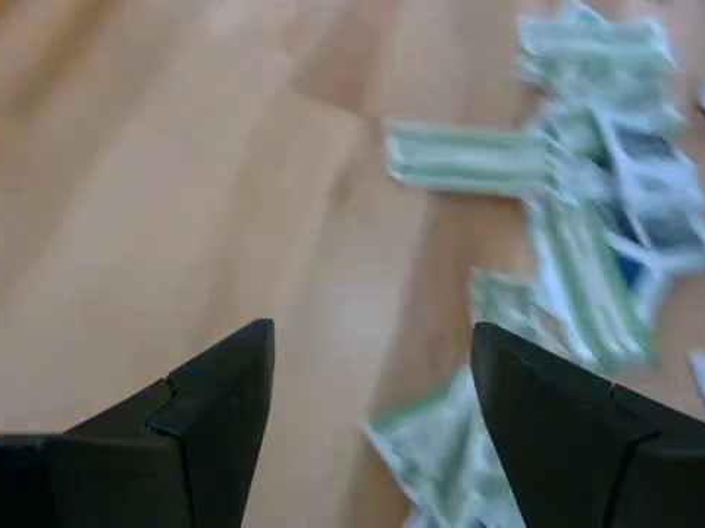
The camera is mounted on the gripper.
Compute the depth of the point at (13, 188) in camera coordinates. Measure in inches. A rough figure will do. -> 7 in
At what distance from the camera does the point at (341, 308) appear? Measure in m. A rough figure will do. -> 0.19 m
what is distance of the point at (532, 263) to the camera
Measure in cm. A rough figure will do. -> 22 cm
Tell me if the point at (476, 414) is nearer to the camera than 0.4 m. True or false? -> True
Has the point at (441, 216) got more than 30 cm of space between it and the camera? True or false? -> False
